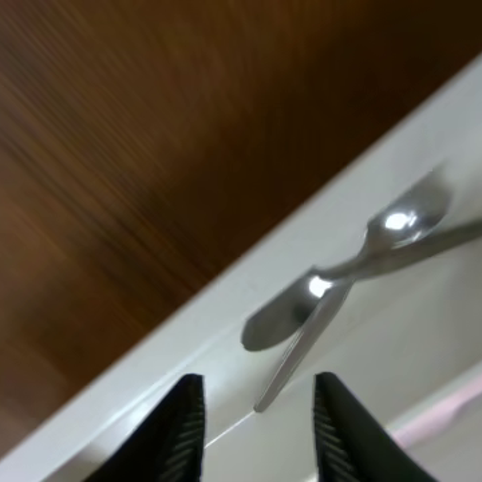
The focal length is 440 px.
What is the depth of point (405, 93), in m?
0.18
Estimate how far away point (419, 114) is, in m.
0.13
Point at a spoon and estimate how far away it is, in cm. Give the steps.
Pixel: (409, 220)
Edges: (244, 348), (447, 189)
Span in pixels = √((447 − 244)² + (348 − 189)²) = 258 px
True span ≈ 11.8 cm
Depth = focal length × true span ÷ span in pixels = 440 × 11.8 ÷ 258 = 20.1 cm
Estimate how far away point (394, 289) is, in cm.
20.3
